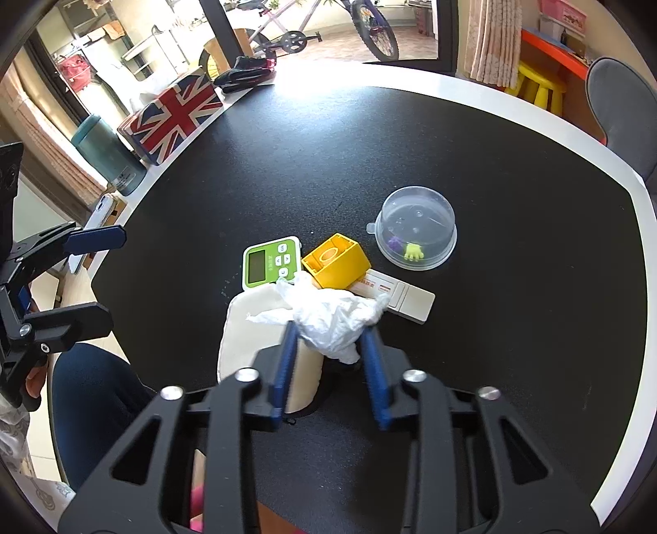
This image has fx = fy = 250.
If this photo were converted to a disparity image with closer points shown lighter, which would be darker, the green timer or the crumpled white tissue?
A) the green timer B) the crumpled white tissue
A)
If this photo were flipped top-to-bottom, would the cream fabric pouch appear to the right or left of the flat white test cassette?
A) left B) right
A)
Reading the image from left to right, which do you come to first, the cream fabric pouch or the flat white test cassette?
A) the flat white test cassette B) the cream fabric pouch
B)
